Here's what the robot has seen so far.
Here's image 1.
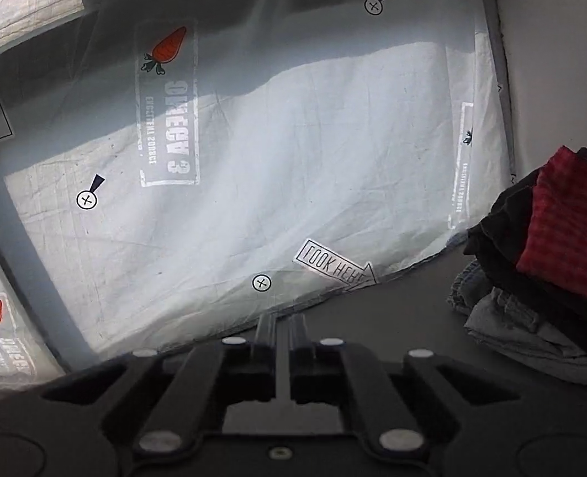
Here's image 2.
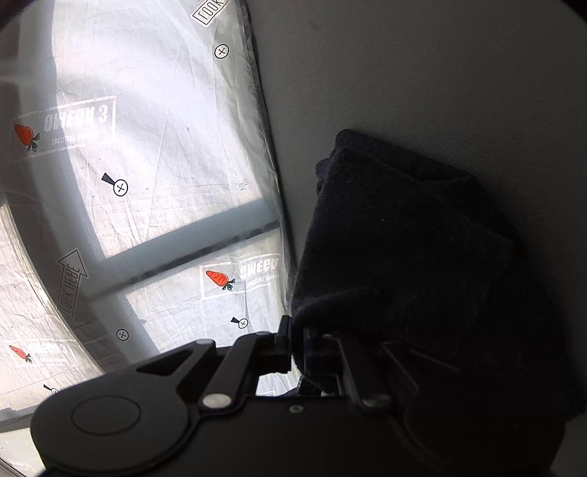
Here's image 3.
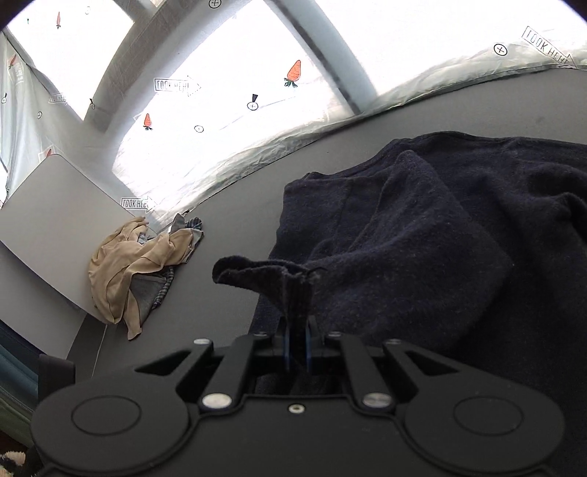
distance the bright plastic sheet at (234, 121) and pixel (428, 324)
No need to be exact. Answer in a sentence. Going straight from the bright plastic sheet at (234, 121) to pixel (428, 324) covers 0.67 metres.
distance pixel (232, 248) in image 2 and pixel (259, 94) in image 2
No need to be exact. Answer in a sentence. The estimated distance from pixel (259, 94) in image 2 to pixel (232, 248) in image 2 is 0.30 metres.
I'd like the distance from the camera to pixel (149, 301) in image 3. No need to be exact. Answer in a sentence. Along the camera's viewing axis, pixel (149, 301) in image 3 is 0.58 metres out.
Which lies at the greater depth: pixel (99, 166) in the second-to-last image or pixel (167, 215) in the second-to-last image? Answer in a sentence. Of pixel (99, 166) in the second-to-last image and pixel (167, 215) in the second-to-last image, the more distant from the viewpoint is pixel (167, 215) in the second-to-last image.
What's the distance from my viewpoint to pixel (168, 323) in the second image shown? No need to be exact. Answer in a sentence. Relative to the camera, pixel (168, 323) in the second image shown sits at a depth of 0.52 metres.
